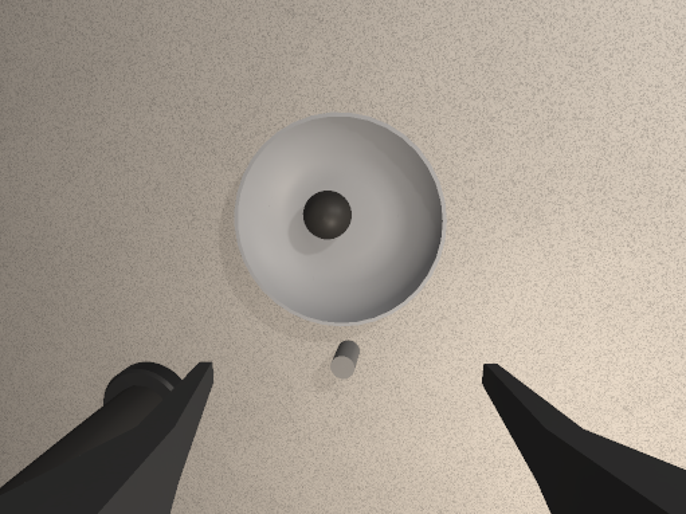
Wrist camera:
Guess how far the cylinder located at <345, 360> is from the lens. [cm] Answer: around 38.6 centimeters
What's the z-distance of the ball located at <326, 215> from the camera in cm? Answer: around 35.7 centimeters
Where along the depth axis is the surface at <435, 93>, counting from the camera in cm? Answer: around 37.0 centimeters
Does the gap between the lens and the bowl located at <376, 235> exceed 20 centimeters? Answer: yep
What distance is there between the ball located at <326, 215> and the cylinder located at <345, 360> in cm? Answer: around 12.3 centimeters
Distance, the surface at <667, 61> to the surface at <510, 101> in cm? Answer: around 10.6 centimeters
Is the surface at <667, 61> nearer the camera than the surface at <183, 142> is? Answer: yep
